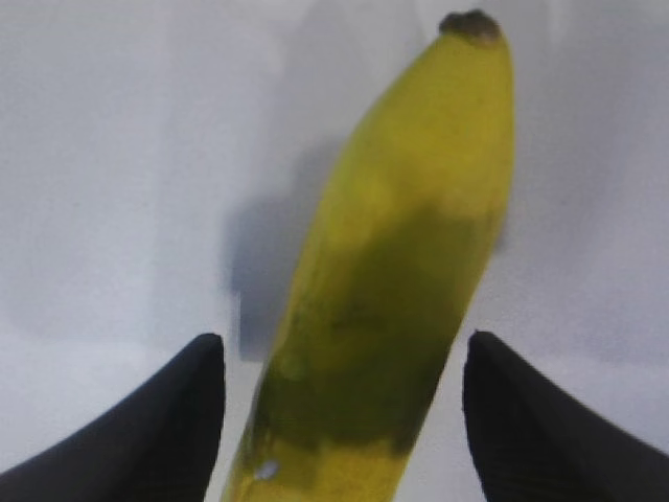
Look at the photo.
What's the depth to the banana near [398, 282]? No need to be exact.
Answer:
0.09 meters, roughly.
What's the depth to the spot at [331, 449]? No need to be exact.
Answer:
0.10 meters, roughly.
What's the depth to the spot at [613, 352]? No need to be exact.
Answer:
0.13 meters, roughly.
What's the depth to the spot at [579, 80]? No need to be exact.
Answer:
0.12 meters, roughly.
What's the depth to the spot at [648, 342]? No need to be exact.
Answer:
0.13 meters, roughly.
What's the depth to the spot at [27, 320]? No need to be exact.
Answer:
0.13 meters, roughly.
